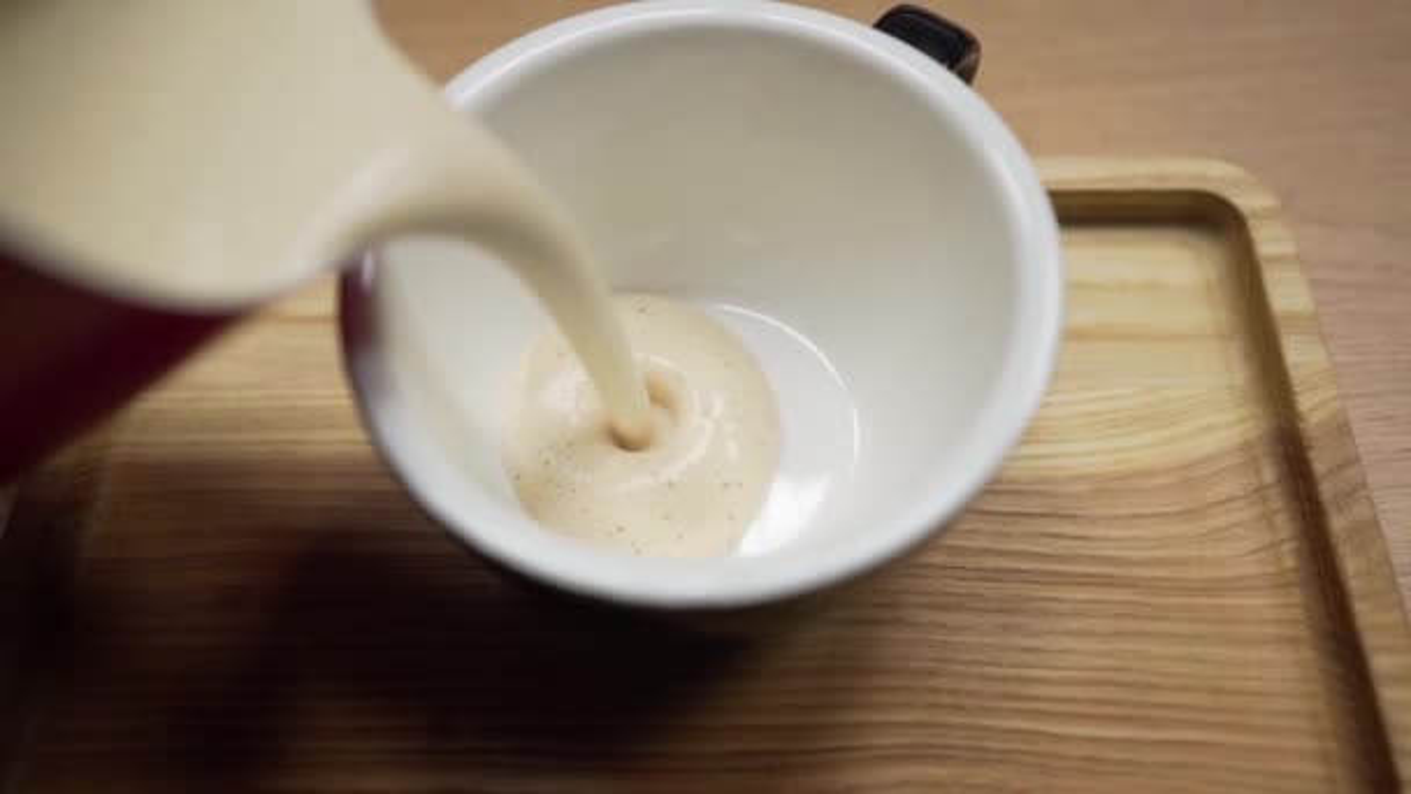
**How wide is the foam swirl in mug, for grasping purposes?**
~0.040 m

